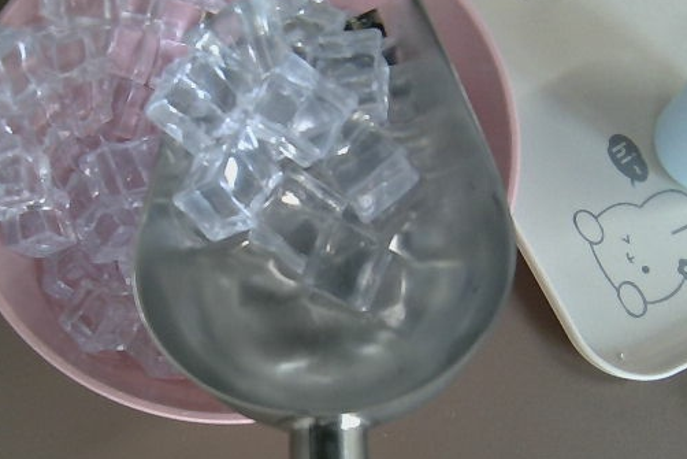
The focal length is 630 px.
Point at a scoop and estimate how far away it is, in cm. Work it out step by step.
Position in the image: (319, 369)
Endpoints: (206, 389), (514, 245)
Apparent span = √((514 - 206)² + (389 - 245)²) = 340 px
True span ≈ 7.8 cm
Depth = focal length · true span / apparent span = 630 · 7.8 / 340 = 14.5 cm
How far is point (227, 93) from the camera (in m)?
0.164
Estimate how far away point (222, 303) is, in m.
0.149
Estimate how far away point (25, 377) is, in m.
0.299
